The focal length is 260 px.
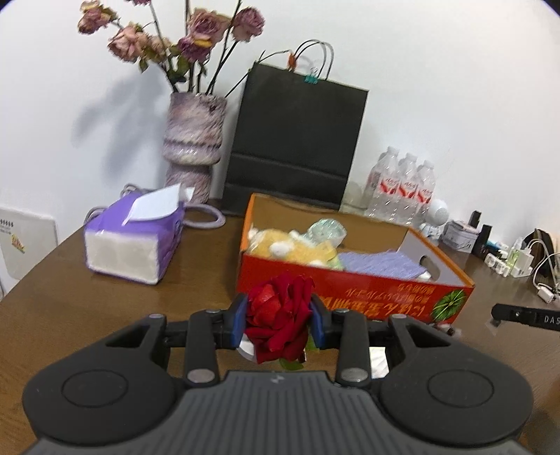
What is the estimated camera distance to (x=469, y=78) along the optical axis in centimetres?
53.4

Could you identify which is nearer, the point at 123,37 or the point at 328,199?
the point at 123,37

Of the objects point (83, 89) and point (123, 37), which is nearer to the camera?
point (123, 37)

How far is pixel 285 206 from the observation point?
459mm

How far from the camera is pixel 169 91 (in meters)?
0.53

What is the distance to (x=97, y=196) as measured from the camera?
605mm

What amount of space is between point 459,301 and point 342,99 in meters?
0.43

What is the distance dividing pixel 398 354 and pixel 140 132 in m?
0.69

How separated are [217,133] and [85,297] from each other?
0.40 m

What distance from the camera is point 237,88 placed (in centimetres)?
53.4

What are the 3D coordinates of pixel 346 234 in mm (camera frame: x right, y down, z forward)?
(128, -3, 485)

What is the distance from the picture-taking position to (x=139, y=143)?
56.8 cm

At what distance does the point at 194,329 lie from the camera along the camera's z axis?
0.277ft

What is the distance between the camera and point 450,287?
27.9 cm

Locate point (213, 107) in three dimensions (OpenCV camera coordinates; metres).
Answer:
(-0.125, -0.248, 0.452)

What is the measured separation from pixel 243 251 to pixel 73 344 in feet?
0.63

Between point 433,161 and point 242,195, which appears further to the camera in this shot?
point 433,161

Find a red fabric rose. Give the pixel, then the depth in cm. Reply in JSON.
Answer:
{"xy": [278, 323], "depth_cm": 12.1}
